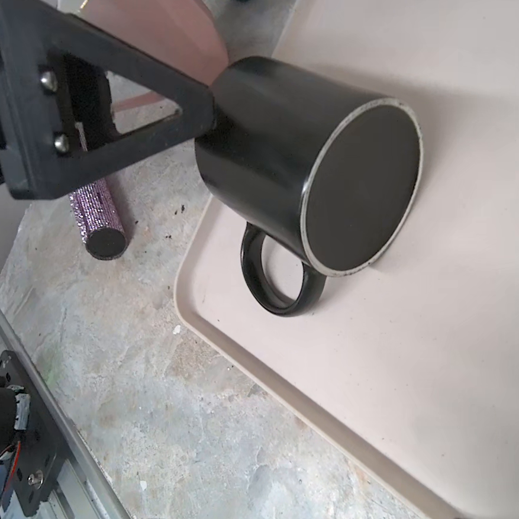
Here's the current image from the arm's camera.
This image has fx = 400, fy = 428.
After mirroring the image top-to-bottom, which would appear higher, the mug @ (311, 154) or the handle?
The handle.
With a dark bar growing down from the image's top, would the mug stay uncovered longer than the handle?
No.
